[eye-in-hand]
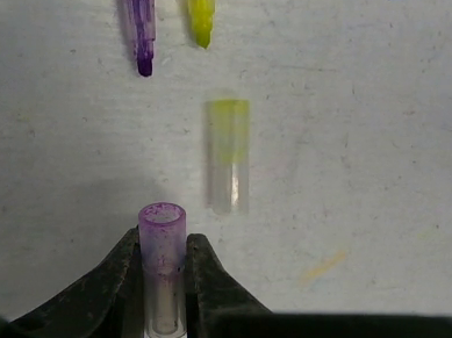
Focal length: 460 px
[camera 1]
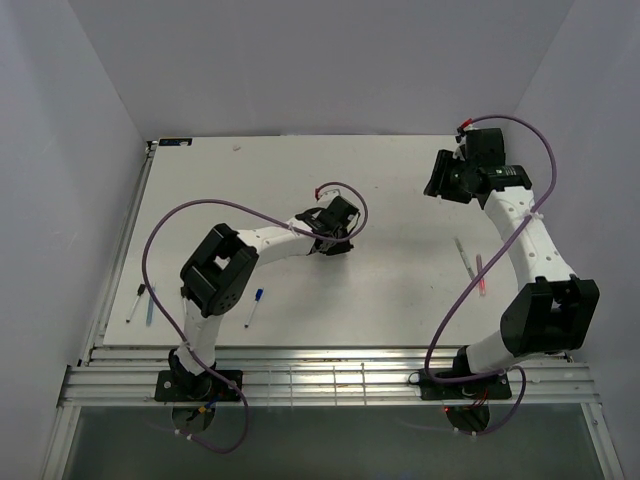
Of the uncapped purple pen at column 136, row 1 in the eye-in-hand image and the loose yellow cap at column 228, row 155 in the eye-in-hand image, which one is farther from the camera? The loose yellow cap
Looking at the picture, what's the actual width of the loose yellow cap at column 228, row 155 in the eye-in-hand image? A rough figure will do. 15 millimetres
